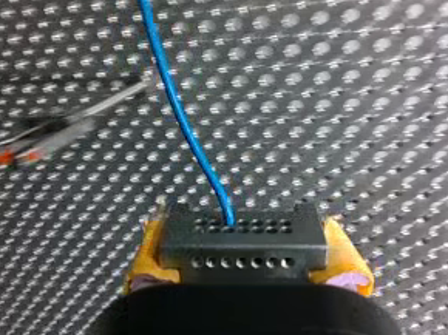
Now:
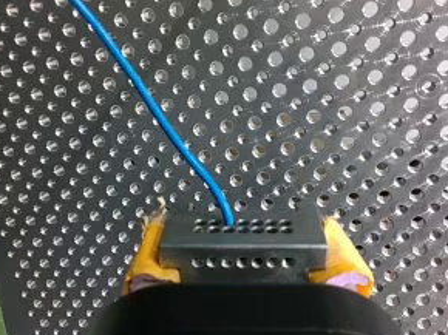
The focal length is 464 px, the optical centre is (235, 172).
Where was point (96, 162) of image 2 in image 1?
[38, 212]
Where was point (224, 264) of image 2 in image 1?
moved
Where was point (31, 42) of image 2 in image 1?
out of view
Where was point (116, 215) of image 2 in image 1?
[54, 252]
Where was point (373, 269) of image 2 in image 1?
hidden
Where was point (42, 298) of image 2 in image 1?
out of view
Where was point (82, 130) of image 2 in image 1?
[28, 186]
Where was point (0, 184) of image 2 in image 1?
out of view
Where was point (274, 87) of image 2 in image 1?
[176, 176]
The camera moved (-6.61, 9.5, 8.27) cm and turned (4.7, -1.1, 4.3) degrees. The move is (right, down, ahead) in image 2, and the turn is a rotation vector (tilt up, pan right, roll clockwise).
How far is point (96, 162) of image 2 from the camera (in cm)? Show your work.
In image 1: (38, 212)
Lens distortion: small
Without the rotation = (38, 212) rotated by (-4.7, 1.1, -4.3) degrees = (51, 265)
Parallax in y = 265 - 162 = 103 px
Pixels from centre = 265 - 172 = 93 px
Depth = (focal length · move down - pixels from centre · move ahead) / parallax = (464 · 9.5 - 93 · 8.27) / 103 = (4408 - 769.11) / 103 = 3638.89 / 103 = 35.3 cm
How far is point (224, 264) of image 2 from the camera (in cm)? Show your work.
In image 1: it moved, so can't triangulate
Estimated depth ≈ 12.3 cm
